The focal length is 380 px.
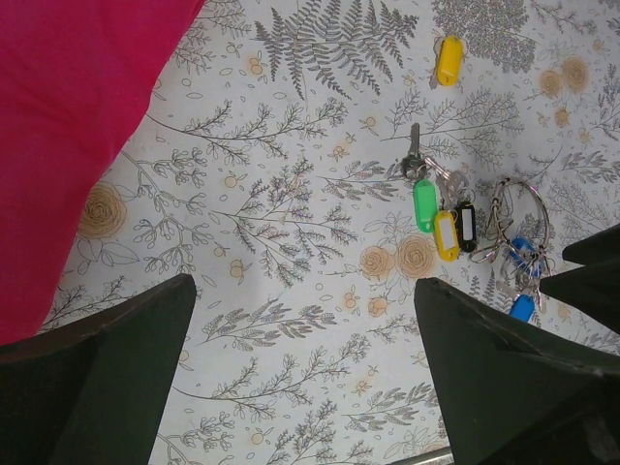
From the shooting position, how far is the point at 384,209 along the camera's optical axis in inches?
13.17

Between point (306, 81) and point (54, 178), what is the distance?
7.83 inches

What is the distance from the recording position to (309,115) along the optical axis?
1.029ft

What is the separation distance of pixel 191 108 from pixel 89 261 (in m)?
0.13

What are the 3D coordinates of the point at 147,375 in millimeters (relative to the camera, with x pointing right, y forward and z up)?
(-47, 107, -40)

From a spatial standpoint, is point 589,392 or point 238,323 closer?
point 589,392

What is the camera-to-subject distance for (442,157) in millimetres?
355

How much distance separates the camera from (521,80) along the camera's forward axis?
38.9 centimetres

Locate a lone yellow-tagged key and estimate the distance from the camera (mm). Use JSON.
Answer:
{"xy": [448, 60], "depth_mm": 352}

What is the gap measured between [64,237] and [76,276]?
3.1 cm

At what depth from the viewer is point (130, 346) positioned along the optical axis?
97 mm

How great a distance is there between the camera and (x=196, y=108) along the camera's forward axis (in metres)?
0.28

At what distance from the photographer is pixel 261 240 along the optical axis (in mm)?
299

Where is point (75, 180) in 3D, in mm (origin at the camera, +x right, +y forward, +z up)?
(-153, 241, 37)

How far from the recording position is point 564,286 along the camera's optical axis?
0.968ft

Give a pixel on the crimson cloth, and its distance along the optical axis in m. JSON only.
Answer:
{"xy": [68, 116], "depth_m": 0.238}

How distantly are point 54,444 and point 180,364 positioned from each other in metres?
0.22

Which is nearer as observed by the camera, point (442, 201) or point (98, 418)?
point (98, 418)

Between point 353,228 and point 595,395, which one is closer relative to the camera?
point 595,395
